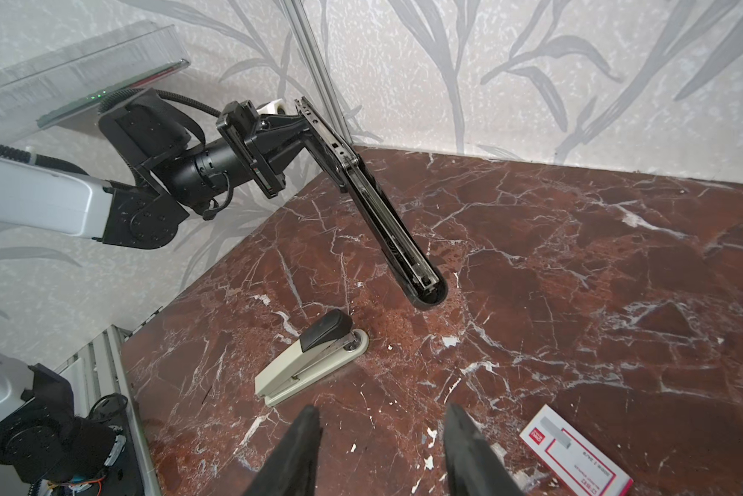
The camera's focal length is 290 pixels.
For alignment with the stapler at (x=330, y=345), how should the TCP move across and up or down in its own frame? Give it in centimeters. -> left 5.7 and down 17.4
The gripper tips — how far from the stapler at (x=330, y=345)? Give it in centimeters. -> 28.3
